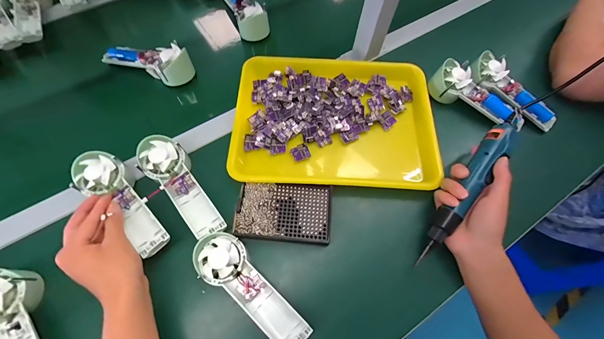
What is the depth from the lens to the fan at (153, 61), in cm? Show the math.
Edge pixels: (101, 61), (188, 52)
Actual size across the line of sight ≈ 16.2 cm
Size in the image = √((188 - 101)² + (61 - 52)²) = 87 px
Focal length ≈ 270 px
Distance = focal length × actual size / size in the image = 270 × 16.2 / 87 = 50.3 cm
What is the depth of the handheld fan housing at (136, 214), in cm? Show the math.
Edge pixels: (78, 156), (166, 244)
Actual size across the line of sight ≈ 17.8 cm
Size in the image = √((166 - 78)² + (244 - 156)²) = 124 px
Distance = focal length × actual size / size in the image = 270 × 17.8 / 124 = 38.8 cm
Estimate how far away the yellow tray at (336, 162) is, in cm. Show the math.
Edge pixels: (233, 122), (436, 131)
Actual size across the line of sight ≈ 34.7 cm
Size in the image = √((436 - 233)² + (131 - 122)²) = 203 px
Distance = focal length × actual size / size in the image = 270 × 34.7 / 203 = 46.2 cm
